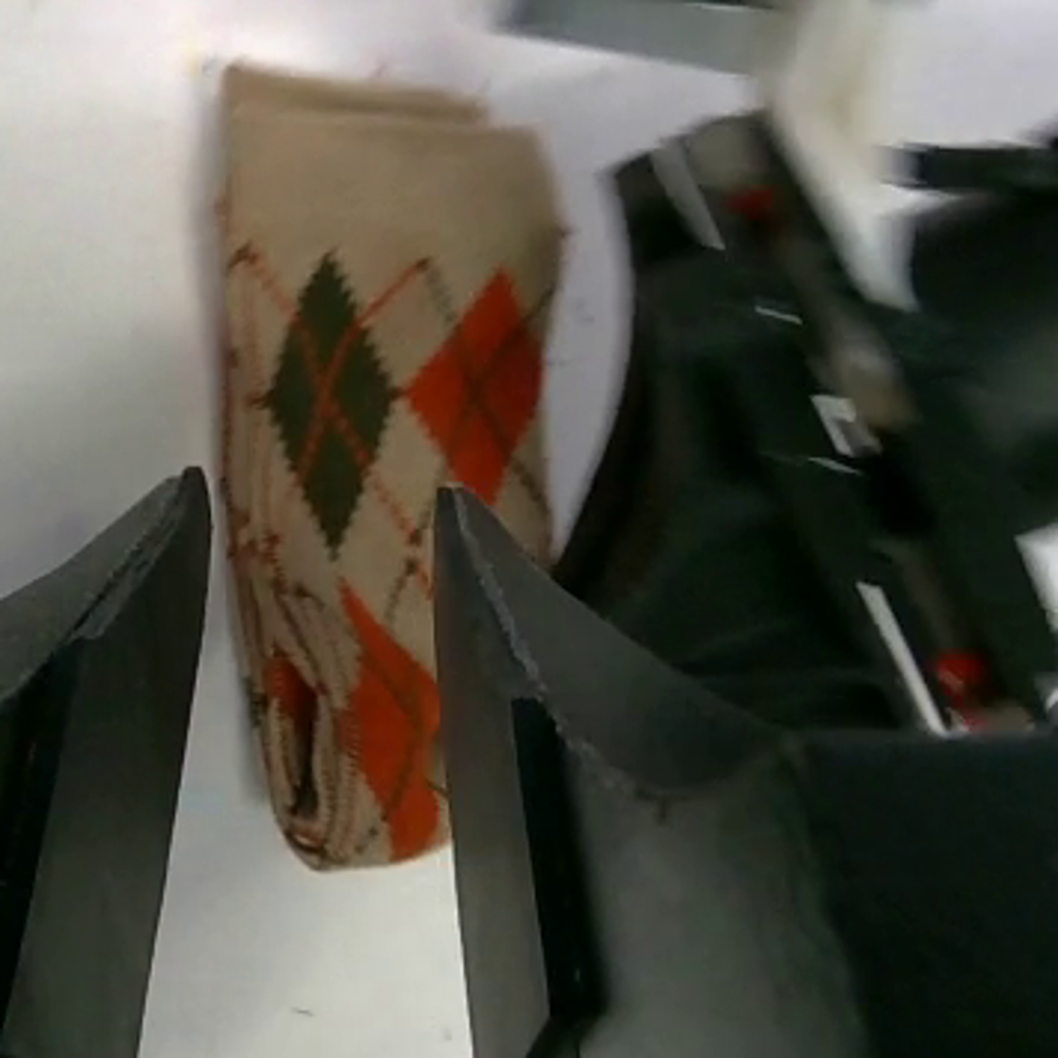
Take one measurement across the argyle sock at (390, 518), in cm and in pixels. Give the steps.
Actual size: about 16.0 cm
Endpoints: (390, 87), (390, 860)
Size in the image = 860 - 87 = 773 px
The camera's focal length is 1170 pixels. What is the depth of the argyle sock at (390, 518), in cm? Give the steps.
Distance from the camera = focal length * actual size / size in the image = 1170 * 16.0 / 773 = 24.2 cm
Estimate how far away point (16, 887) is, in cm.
7.0
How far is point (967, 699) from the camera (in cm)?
18.9
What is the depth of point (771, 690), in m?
0.204
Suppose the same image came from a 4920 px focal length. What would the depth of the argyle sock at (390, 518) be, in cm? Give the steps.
Distance from the camera = focal length * actual size / size in the image = 4920 * 16.0 / 773 = 101.8 cm
